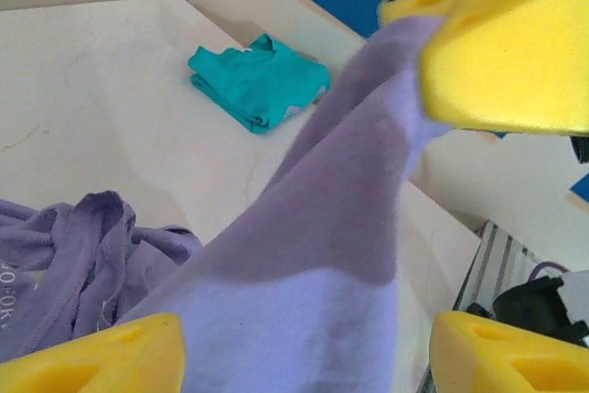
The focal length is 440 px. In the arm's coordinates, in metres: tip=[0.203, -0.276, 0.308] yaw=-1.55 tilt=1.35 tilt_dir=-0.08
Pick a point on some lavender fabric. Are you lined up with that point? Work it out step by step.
Lavender fabric: pixel (49, 277)
Spot straight below the gripper: below the image
Error right in the image ≈ -0.100 m
Error up in the image ≈ 0.138 m
Image right, in the arm's axes = (cos(yaw), sin(yaw)) = (cos(-1.55), sin(-1.55)) = (0.021, -1.000)
Image up, in the arm's axes = (-sin(yaw), cos(yaw)) = (1.000, 0.021)
Move = error right × image right + error up × image up = -0.100 × (0.021, -1.000) + 0.138 × (1.000, 0.021) = (0.136, 0.103) m
Target = tip + move = (0.203, -0.276) + (0.136, 0.103) = (0.339, -0.173) m
Distance to move = √(0.136² + 0.103²) = 0.171 m
Lined up (within 0.02 m)? 0.171 ≥ 0.02, so no
